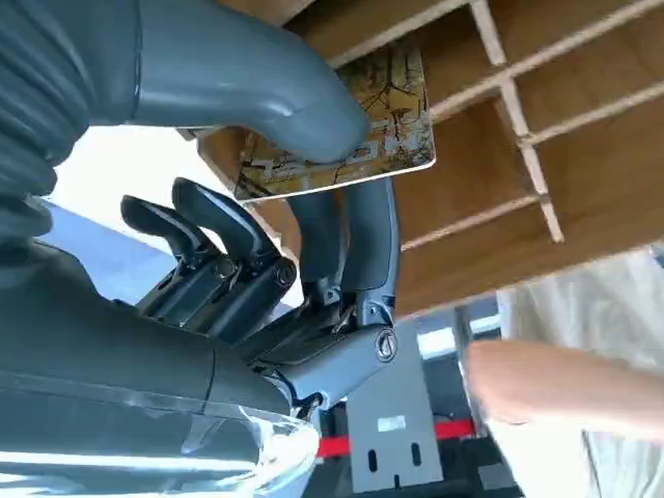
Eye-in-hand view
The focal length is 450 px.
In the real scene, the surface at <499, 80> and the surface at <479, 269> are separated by 9.5 centimetres, point to point.
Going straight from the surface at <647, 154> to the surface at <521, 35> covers 9.5 centimetres.
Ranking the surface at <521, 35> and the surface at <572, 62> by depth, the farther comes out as the surface at <572, 62>.
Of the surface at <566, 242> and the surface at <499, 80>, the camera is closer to the surface at <499, 80>.
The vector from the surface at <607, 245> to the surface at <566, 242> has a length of 1.5 centimetres.
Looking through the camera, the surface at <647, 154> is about 18.0 centimetres away.
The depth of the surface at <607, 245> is 17.7 centimetres.
